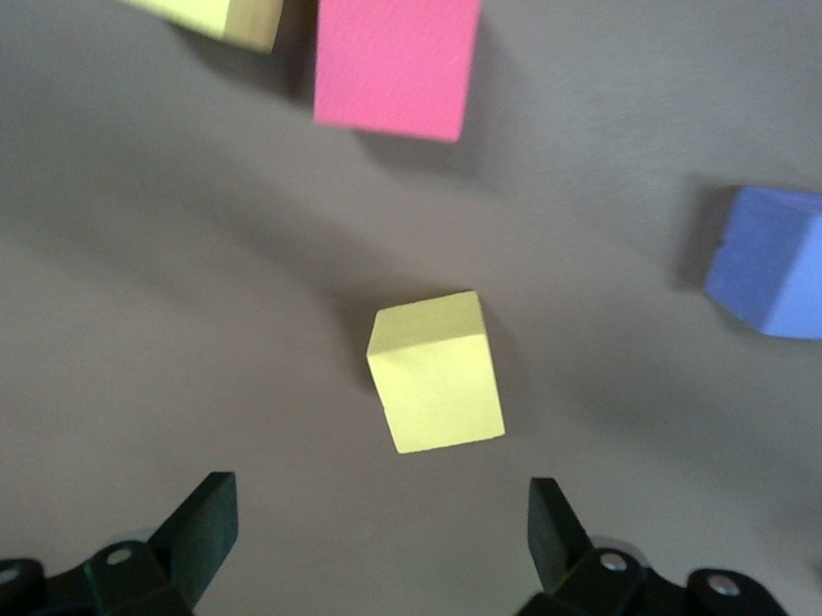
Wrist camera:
Compute the left/right, up/down and forward/back components of the move to the pink-red block at (394, 58), in the hand frame.
Right by 0.1 in / up by 6.2 in / forward by 1.6 in.

The yellow block at (429, 353): how do the jaws need to move on all three axes to get there?
Right by 0.7 in / up by 1.4 in / forward by 3.2 in.

Tell me which way, left or right, the TCP should go for the purple block at (766, 270).
Right.

Along the gripper's pointing direction, would the purple block at (766, 270) lie beyond a 1.8 in advance?
Yes.

